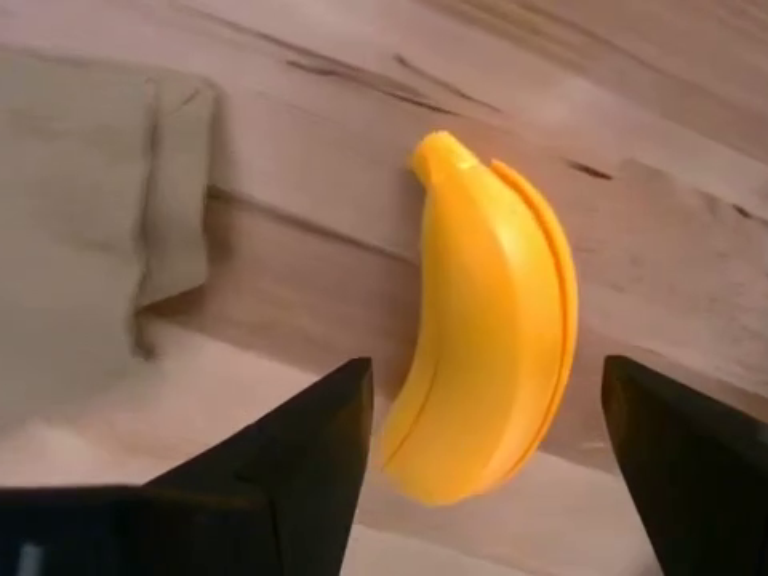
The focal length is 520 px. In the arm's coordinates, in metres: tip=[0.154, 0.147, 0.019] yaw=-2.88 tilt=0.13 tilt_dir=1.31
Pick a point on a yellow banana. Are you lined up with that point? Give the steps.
Yellow banana: pixel (487, 322)
Where the gripper would land: (496, 370)
Gap right in the picture ≈ -0.003 m
Gap up in the picture ≈ 0.010 m
Picture right, in the arm's axes = (cos(yaw), sin(yaw)) = (cos(-2.88), sin(-2.88)) = (-0.966, -0.259)
Picture up, in the arm's axes = (-sin(yaw), cos(yaw)) = (0.259, -0.966)
Move = gap right * picture right + gap up * picture up = -0.003 * (-0.966, -0.259) + 0.010 * (0.259, -0.966) = (0.005, -0.009) m
New position = tip + move = (0.154, 0.147) + (0.005, -0.009) = (0.159, 0.138) m
Length of the move = sqrt(0.005^2 + (-0.009)^2) = 0.010 m
Lined up (within 0.02 m)? 0.010 < 0.02, so yes
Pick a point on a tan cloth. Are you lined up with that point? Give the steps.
Tan cloth: pixel (36, 226)
Where the gripper would land: (496, 370)
Gap right in the picture ≈ -0.107 m
Gap up in the picture ≈ 0.026 m
Picture right, in the arm's axes = (cos(yaw), sin(yaw)) = (cos(-2.88), sin(-2.88)) = (-0.966, -0.259)
Picture up, in the arm's axes = (-sin(yaw), cos(yaw)) = (0.259, -0.966)
Move = gap right * picture right + gap up * picture up = -0.107 * (-0.966, -0.259) + 0.026 * (0.259, -0.966) = (0.110, 0.003) m
New position = tip + move = (0.154, 0.147) + (0.110, 0.003) = (0.264, 0.150) m
Length of the move = sqrt(0.110^2 + 0.003^2) = 0.110 m
Lined up (within 0.02 m)? 0.110 >= 0.02, so no
